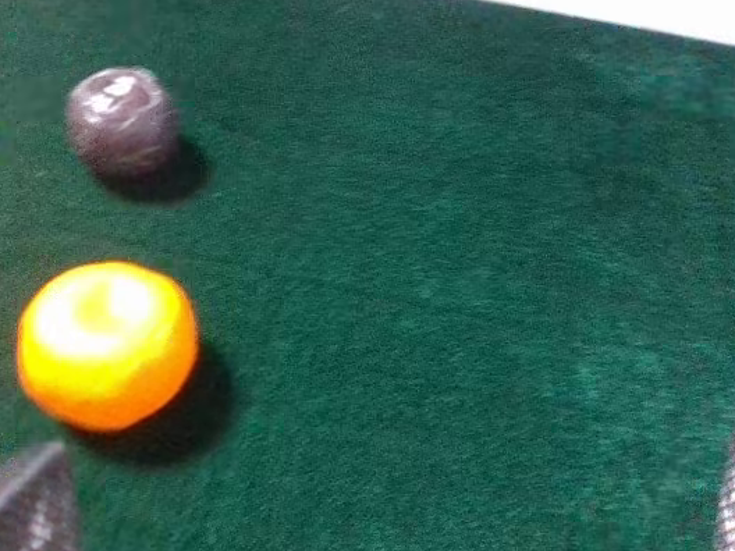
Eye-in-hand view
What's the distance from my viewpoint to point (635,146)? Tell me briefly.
Estimated at 0.553 m.

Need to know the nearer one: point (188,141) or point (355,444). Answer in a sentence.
Point (355,444) is closer.

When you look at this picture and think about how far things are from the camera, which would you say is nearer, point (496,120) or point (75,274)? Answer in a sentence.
Point (75,274) is nearer the lens.

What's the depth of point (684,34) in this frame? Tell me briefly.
Roughly 0.627 m.

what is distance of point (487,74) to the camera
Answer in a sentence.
It's about 0.583 m away.

